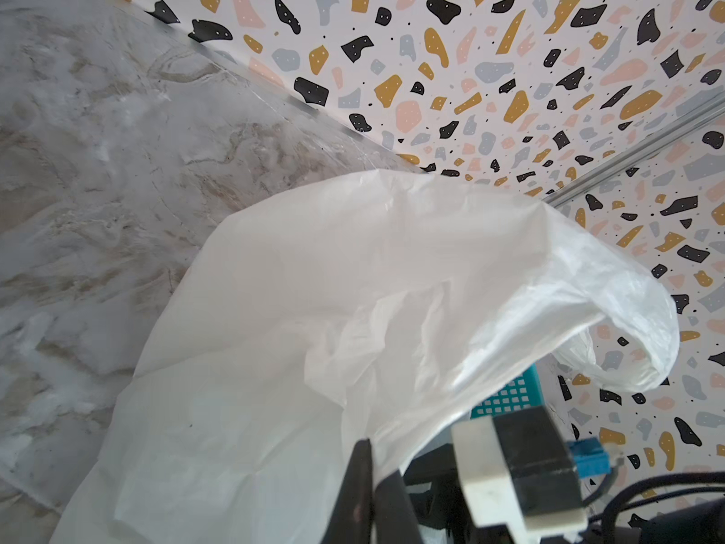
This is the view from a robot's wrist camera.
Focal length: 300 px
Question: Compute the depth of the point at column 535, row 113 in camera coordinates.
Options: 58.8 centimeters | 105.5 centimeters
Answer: 58.8 centimeters

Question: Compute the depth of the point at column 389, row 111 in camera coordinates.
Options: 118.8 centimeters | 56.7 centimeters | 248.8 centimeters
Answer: 56.7 centimeters

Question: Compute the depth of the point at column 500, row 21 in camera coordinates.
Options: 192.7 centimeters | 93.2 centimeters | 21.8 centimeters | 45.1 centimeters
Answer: 45.1 centimeters

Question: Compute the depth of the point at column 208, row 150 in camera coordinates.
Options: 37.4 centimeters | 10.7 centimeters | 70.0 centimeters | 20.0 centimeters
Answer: 37.4 centimeters

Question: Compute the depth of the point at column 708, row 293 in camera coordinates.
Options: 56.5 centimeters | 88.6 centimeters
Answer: 56.5 centimeters

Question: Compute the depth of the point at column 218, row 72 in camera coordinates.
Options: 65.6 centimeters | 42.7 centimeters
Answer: 42.7 centimeters

